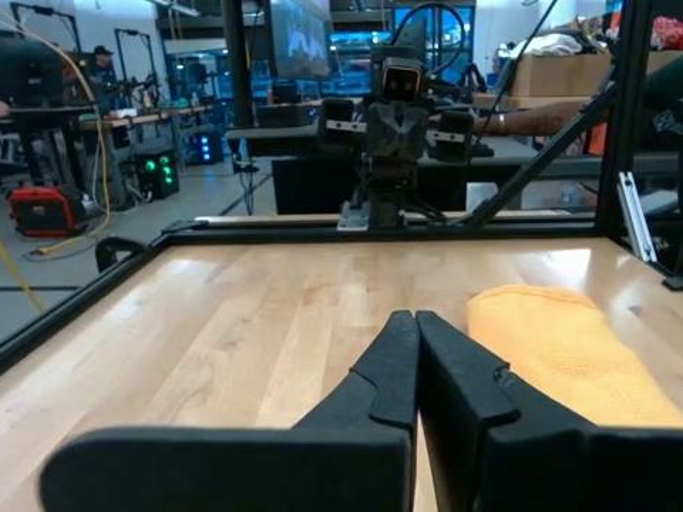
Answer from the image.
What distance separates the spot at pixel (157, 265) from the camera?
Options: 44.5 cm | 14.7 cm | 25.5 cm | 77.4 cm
77.4 cm

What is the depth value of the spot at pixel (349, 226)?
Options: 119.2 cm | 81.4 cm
81.4 cm

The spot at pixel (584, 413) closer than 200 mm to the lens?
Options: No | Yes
No

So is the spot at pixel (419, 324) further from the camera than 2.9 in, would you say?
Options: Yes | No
Yes

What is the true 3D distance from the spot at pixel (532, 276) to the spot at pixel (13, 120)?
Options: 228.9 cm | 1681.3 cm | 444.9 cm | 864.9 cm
444.9 cm

